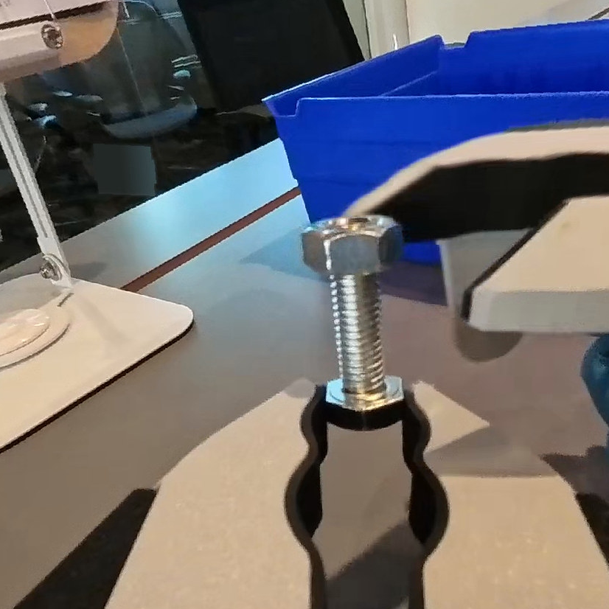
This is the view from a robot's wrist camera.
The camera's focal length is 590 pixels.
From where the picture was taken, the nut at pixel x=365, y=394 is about 122 millimeters away.
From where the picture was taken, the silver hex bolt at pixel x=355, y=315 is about 117 millimeters away.
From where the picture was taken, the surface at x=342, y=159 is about 410 millimeters away.
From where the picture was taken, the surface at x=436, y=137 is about 351 millimeters away.
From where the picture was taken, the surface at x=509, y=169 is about 133 millimeters away.
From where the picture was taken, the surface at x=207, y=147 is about 3669 millimeters away.
